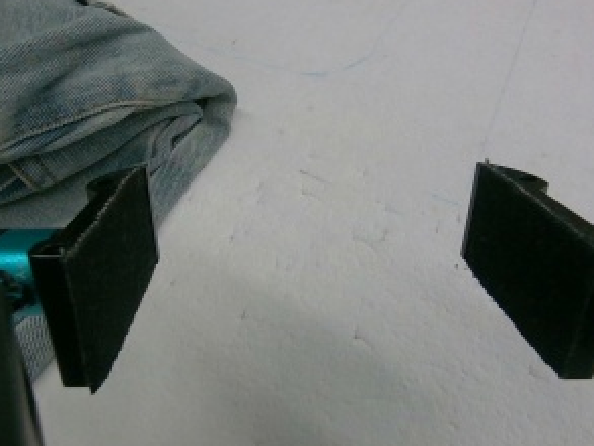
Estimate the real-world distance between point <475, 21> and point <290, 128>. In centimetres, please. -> That's roughly 14.4 cm.
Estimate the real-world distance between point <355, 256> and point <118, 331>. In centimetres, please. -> That's roughly 9.8 cm.
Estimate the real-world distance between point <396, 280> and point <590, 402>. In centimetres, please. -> That's roughly 6.6 cm.
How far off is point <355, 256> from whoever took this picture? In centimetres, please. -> Looks like 16.6 cm.
